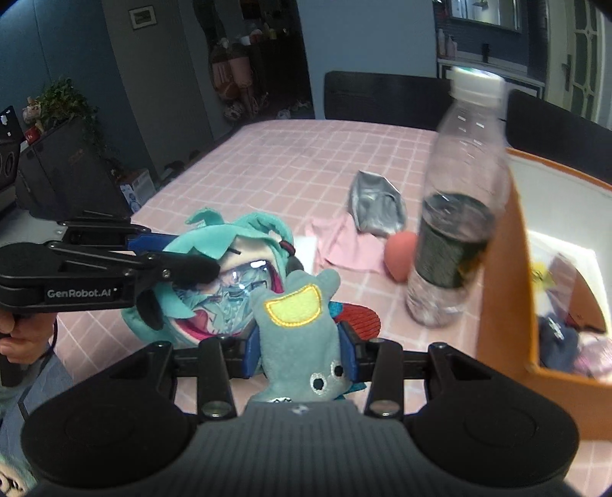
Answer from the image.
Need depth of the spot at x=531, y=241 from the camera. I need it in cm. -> approximately 31 cm
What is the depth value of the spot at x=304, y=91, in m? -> approximately 3.28 m
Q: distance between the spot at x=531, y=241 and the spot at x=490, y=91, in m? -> approximately 0.30 m
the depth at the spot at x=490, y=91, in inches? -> approximately 5 in
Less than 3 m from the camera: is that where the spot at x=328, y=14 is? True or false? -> true
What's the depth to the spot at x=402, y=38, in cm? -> approximately 136 cm
